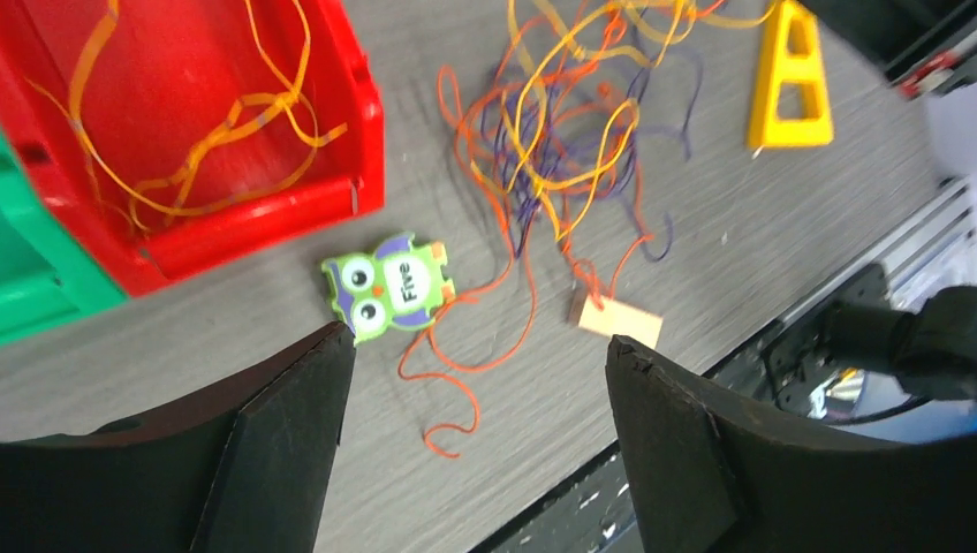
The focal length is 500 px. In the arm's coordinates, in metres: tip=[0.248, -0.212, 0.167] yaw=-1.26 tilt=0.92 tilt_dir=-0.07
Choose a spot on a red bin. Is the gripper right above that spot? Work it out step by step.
Red bin: pixel (178, 66)
Going straight down, the gripper lands at: (371, 301)
Gap right in the picture ≈ -0.090 m
Gap up in the picture ≈ 0.116 m
Picture right, in the arm's axes = (cos(yaw), sin(yaw)) = (cos(-1.26), sin(-1.26)) = (0.306, -0.952)
Picture up, in the arm's axes = (-sin(yaw), cos(yaw)) = (0.952, 0.306)
Move = gap right × picture right + gap up × picture up = -0.090 × (0.306, -0.952) + 0.116 × (0.952, 0.306) = (0.083, 0.121) m
Target = tip + move = (0.248, -0.212) + (0.083, 0.121) = (0.331, -0.091) m
Length of the move = √(0.083² + 0.121²) = 0.147 m
Lined up (within 0.02 m)? 0.147 ≥ 0.02, so no
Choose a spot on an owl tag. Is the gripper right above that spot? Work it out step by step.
Owl tag: pixel (392, 288)
Going straight down, the gripper lands at: (371, 301)
Gap right in the picture ≈ 0.012 m
Gap up in the picture ≈ 0.007 m
Picture right, in the arm's axes = (cos(yaw), sin(yaw)) = (cos(-1.26), sin(-1.26)) = (0.306, -0.952)
Picture up, in the arm's axes = (-sin(yaw), cos(yaw)) = (0.952, 0.306)
Move = gap right × picture right + gap up × picture up = 0.012 × (0.306, -0.952) + 0.007 × (0.952, 0.306) = (0.010, -0.009) m
Target = tip + move = (0.248, -0.212) + (0.010, -0.009) = (0.258, -0.221) m
Length of the move = √(0.010² + (-0.009)²) = 0.013 m
Lined up (within 0.02 m)? 0.013 < 0.02, so yes
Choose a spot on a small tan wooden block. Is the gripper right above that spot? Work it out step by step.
Small tan wooden block: pixel (622, 319)
Going straight down, the gripper lands at: (371, 301)
Gap right in the picture ≈ 0.182 m
Gap up in the picture ≈ -0.021 m
Picture right, in the arm's axes = (cos(yaw), sin(yaw)) = (cos(-1.26), sin(-1.26)) = (0.306, -0.952)
Picture up, in the arm's axes = (-sin(yaw), cos(yaw)) = (0.952, 0.306)
Move = gap right × picture right + gap up × picture up = 0.182 × (0.306, -0.952) + (-0.021) × (0.952, 0.306) = (0.036, -0.180) m
Target = tip + move = (0.248, -0.212) + (0.036, -0.180) = (0.284, -0.392) m
Length of the move = √(0.036² + (-0.180)²) = 0.184 m
Lined up (within 0.02 m)? 0.184 ≥ 0.02, so no
